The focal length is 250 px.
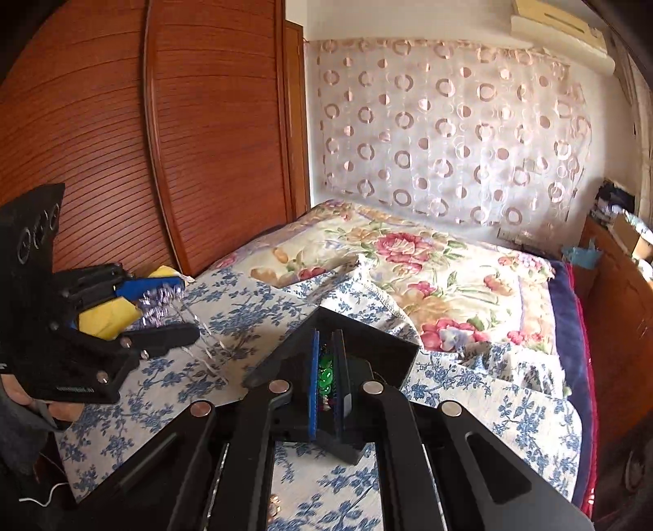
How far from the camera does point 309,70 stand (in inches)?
66.43

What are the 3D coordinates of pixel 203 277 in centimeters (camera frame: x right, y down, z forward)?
(-24.2, 0.4, 46.1)

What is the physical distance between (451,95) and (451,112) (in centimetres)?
13.2

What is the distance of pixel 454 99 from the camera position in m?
1.293

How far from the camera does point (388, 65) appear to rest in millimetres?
1381

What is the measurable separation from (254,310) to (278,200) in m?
1.034

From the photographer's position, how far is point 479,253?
3.373 feet

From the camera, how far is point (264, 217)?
1.247m

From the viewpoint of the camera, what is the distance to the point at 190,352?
0.306m

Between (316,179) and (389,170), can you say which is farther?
(316,179)

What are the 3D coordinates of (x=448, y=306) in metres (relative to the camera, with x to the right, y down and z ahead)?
(0.403, 0.103, 0.753)

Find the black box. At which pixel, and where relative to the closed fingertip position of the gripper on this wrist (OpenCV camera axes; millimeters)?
[380,347], offset (58, 42, 132)

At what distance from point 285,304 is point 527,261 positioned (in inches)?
47.48

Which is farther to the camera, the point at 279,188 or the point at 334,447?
the point at 279,188

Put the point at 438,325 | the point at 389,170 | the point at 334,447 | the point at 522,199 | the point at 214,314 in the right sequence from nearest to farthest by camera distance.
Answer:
the point at 334,447, the point at 214,314, the point at 438,325, the point at 522,199, the point at 389,170

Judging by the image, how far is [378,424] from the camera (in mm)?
69

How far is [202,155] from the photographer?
2.694ft

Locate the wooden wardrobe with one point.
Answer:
(123, 143)

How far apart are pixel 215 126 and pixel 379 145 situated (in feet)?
4.567
